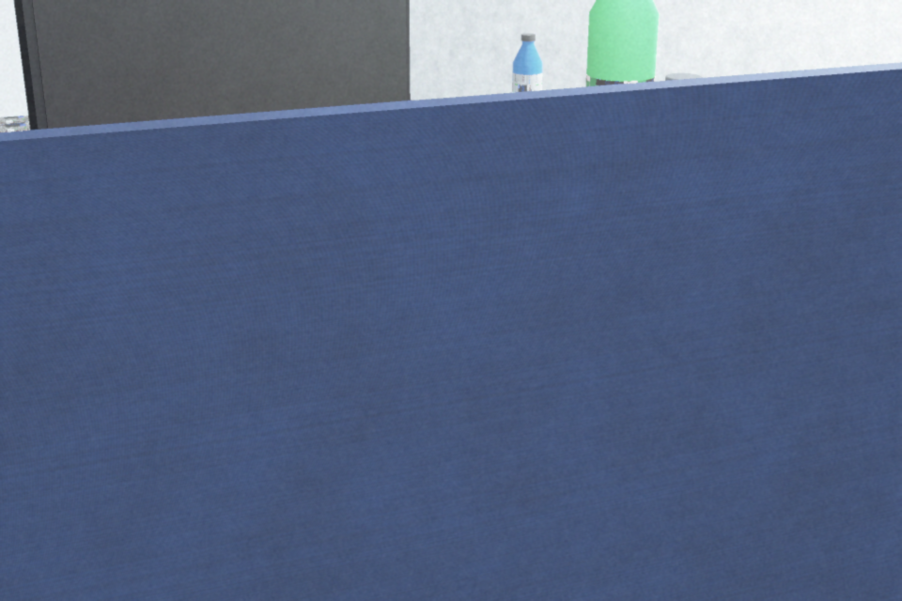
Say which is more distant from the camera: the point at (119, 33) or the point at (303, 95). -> the point at (303, 95)
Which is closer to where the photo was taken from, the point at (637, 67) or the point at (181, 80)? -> the point at (181, 80)
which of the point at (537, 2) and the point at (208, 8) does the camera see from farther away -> the point at (537, 2)
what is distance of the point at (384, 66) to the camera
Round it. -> 1.29 m
